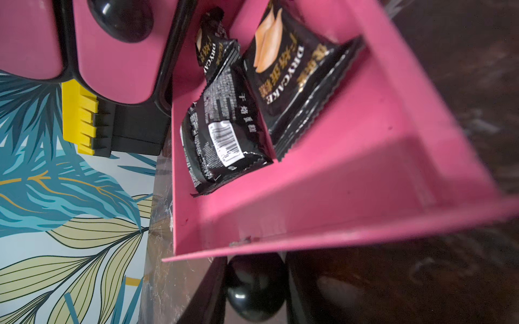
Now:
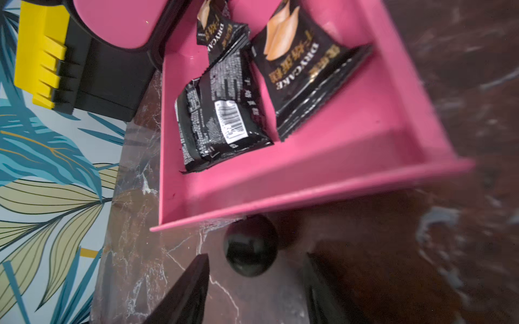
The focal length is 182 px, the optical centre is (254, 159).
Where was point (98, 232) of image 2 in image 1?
[139, 261]
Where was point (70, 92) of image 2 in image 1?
[106, 138]
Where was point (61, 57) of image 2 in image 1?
[95, 111]
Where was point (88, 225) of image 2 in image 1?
[130, 254]
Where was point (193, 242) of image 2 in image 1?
hidden
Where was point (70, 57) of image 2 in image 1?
[102, 108]
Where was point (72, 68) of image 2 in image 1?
[106, 118]
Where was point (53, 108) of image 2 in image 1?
[93, 154]
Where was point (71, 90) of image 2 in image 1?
[106, 136]
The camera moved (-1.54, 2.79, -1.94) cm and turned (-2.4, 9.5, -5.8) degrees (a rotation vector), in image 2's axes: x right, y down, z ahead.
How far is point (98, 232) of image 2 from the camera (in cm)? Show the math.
Match in image 1: (139, 261)
Lens distortion: small, but non-square pixels can throw off triangulation
Estimated depth ≈ 47.7 cm
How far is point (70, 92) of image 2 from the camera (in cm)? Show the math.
Match in image 1: (106, 138)
Lens distortion: small
Corrected for the turn = (106, 138) rotated by (2.4, -9.5, 5.8) degrees = (50, 107)
Shift in x = 50 − 70 = -20 px
Pixels from centre = 50 − 254 = -204 px
Depth = (focal length × move right − pixels from centre × move ahead) / shift = (182 × (-1.54) − (-204) × (-1.94)) / (-20) = (-280.28 − 395.76) / (-20) = -676.04 / (-20) = 33.8 cm
